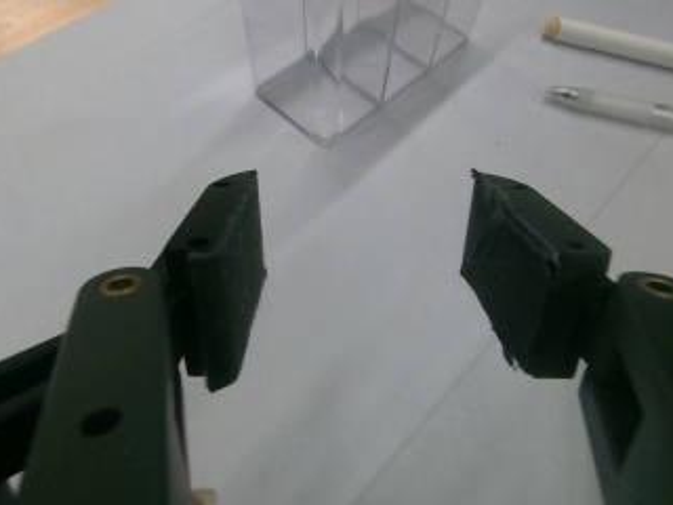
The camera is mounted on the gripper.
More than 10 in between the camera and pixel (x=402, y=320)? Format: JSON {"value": false}
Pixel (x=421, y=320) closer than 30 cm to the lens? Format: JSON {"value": true}
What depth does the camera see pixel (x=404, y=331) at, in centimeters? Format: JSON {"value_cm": 18.9}
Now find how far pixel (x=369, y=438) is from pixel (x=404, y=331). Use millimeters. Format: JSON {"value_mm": 45}
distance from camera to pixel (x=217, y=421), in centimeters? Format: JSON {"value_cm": 17.1}
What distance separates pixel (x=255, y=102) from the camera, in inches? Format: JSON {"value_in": 9.8}
